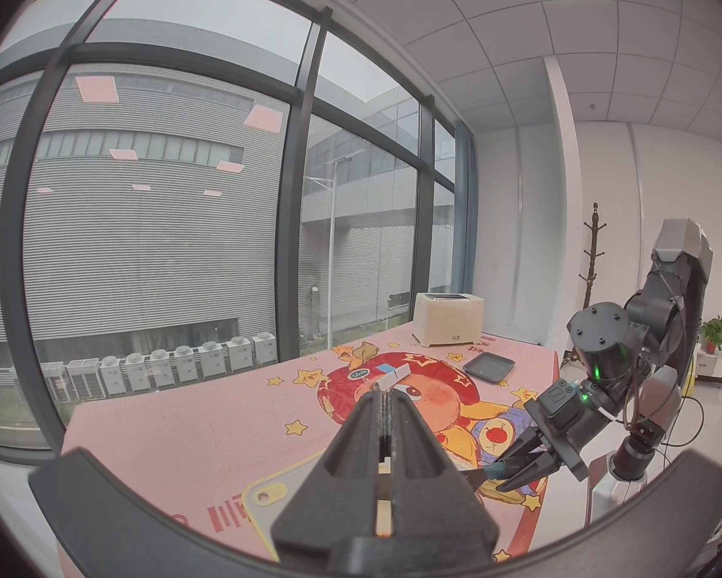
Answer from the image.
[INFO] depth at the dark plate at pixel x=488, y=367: 0.53 m.
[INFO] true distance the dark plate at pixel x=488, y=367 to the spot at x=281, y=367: 0.54 m.
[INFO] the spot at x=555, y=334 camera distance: 1.31 m.
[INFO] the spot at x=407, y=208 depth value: 2.03 m.
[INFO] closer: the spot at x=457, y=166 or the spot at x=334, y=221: The spot at x=334, y=221.
